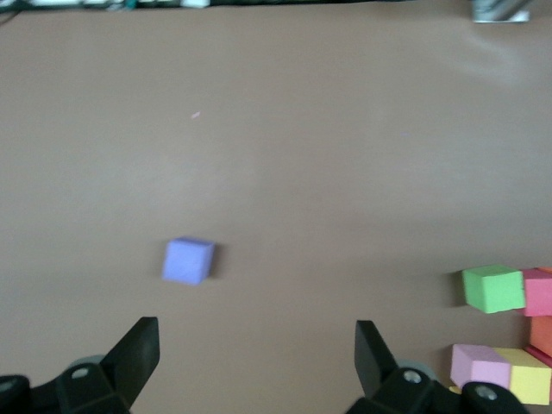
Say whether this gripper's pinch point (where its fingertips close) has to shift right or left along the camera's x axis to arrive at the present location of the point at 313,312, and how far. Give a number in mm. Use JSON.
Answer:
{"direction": "right", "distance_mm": 71}

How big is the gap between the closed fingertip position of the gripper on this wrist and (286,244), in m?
0.41

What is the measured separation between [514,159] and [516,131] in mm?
47

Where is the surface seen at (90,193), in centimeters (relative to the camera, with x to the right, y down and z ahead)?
(-32.9, -3.0, 58.3)

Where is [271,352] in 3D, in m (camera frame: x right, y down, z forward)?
(-0.013, 0.249, 0.585)

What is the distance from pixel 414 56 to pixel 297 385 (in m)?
0.60

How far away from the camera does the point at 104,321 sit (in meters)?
0.59

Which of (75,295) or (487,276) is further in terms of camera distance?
(75,295)

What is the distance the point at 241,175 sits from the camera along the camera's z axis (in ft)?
1.89

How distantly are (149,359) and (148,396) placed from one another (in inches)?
21.89

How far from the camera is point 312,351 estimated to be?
0.58 metres

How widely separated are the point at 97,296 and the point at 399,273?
53.4cm

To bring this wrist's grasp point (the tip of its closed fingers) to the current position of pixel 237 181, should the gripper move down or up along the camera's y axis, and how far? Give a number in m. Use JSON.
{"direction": "up", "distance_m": 0.112}

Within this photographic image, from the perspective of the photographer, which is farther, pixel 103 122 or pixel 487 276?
pixel 103 122

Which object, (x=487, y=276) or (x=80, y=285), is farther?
(x=80, y=285)

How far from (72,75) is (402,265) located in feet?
2.17

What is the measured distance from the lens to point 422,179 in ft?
1.87

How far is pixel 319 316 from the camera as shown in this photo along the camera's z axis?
1.907ft

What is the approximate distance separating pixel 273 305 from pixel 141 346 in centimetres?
46.6

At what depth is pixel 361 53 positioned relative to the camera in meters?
0.56

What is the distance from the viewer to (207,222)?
0.58 m

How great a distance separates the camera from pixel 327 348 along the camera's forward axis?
0.58 metres

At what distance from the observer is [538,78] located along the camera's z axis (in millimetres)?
558

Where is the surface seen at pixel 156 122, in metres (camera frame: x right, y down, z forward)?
(-0.211, -0.153, 0.576)

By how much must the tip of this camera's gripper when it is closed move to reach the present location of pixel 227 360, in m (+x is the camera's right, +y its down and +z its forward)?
(-0.081, 0.202, 0.424)
